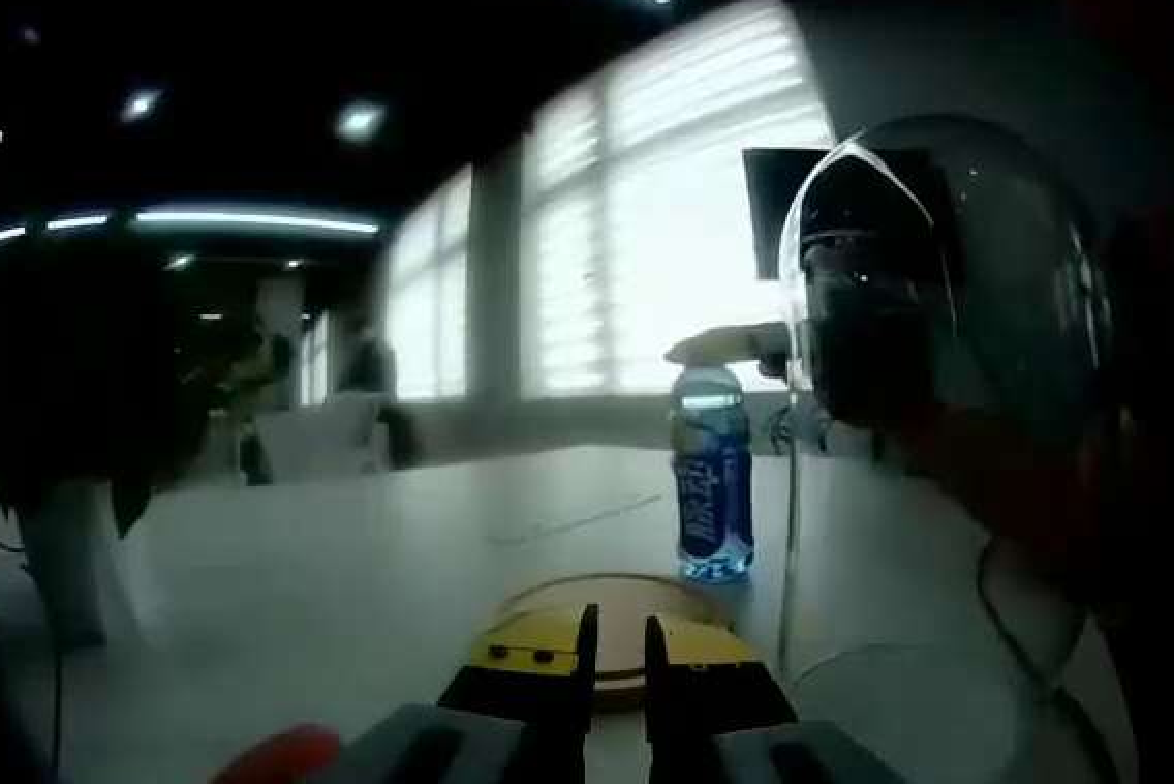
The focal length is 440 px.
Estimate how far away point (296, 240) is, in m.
3.483
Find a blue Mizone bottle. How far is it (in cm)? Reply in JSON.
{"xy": [712, 427], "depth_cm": 35.0}
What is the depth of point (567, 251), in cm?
225.9
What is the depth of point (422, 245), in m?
3.533
